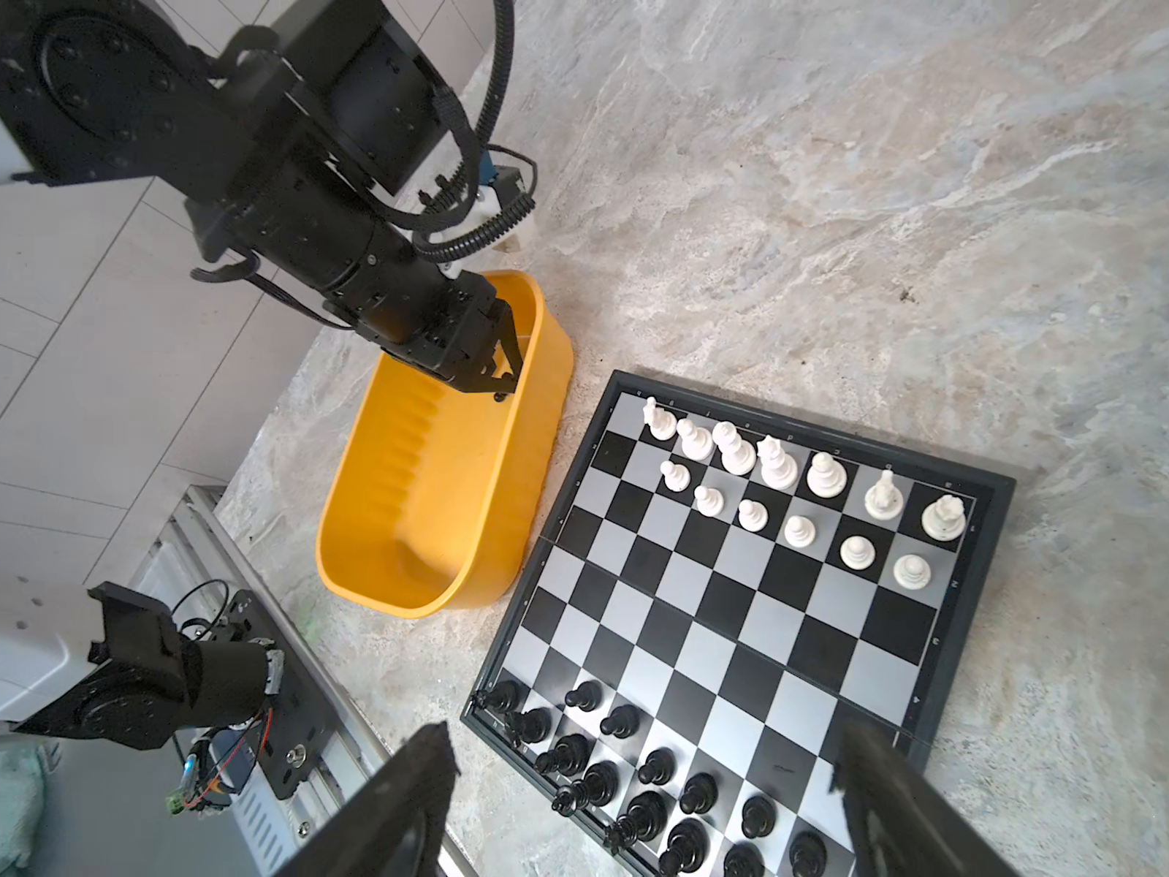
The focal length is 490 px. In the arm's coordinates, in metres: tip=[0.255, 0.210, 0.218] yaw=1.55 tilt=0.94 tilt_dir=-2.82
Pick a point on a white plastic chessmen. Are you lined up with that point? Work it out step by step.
White plastic chessmen: pixel (942, 519)
Where the gripper would land, going straight down: (788, 716)
Gap right in the picture ≈ 0.084 m
Gap up in the picture ≈ 0.082 m
Picture right, in the arm's axes = (cos(yaw), sin(yaw)) = (cos(1.55), sin(1.55)) = (0.021, 1.000)
Picture up, in the arm's axes = (-sin(yaw), cos(yaw)) = (-1.000, 0.021)
Move = gap right * picture right + gap up * picture up = 0.084 * (0.021, 1.000) + 0.082 * (-1.000, 0.021) = (-0.080, 0.086) m
Goal = tip + move = (0.255, 0.210) + (-0.080, 0.086) = (0.175, 0.296) m
Length of the move = sqrt((-0.080)^2 + 0.086^2) = 0.117 m
Lined up (within 0.02 m)? 0.117 >= 0.02, so no
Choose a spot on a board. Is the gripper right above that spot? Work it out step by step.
Board: pixel (757, 644)
Where the gripper would land, going straight down: (788, 716)
Gap right in the picture ≈ -0.013 m
Gap up in the picture ≈ 0.033 m
Picture right, in the arm's axes = (cos(yaw), sin(yaw)) = (cos(1.55), sin(1.55)) = (0.021, 1.000)
Picture up, in the arm's axes = (-sin(yaw), cos(yaw)) = (-1.000, 0.021)
Move = gap right * picture right + gap up * picture up = -0.013 * (0.021, 1.000) + 0.033 * (-1.000, 0.021) = (-0.033, -0.012) m
Goal = tip + move = (0.255, 0.210) + (-0.033, -0.012) = (0.222, 0.198) m
Length of the move = sqrt((-0.033)^2 + (-0.012)^2) = 0.035 m
Lined up (within 0.02 m)? 0.035 >= 0.02, so no
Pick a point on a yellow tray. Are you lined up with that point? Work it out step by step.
Yellow tray: pixel (435, 491)
Where the gripper would land, going straight down: (788, 716)
Gap right in the picture ≈ -0.285 m
Gap up in the picture ≈ 0.164 m
Picture right, in the arm's axes = (cos(yaw), sin(yaw)) = (cos(1.55), sin(1.55)) = (0.021, 1.000)
Picture up, in the arm's axes = (-sin(yaw), cos(yaw)) = (-1.000, 0.021)
Move = gap right * picture right + gap up * picture up = -0.285 * (0.021, 1.000) + 0.164 * (-1.000, 0.021) = (-0.170, -0.282) m
Goal = tip + move = (0.255, 0.210) + (-0.170, -0.282) = (0.085, -0.072) m
Length of the move = sqrt((-0.170)^2 + (-0.282)^2) = 0.329 m
Lined up (within 0.02 m)? 0.329 >= 0.02, so no
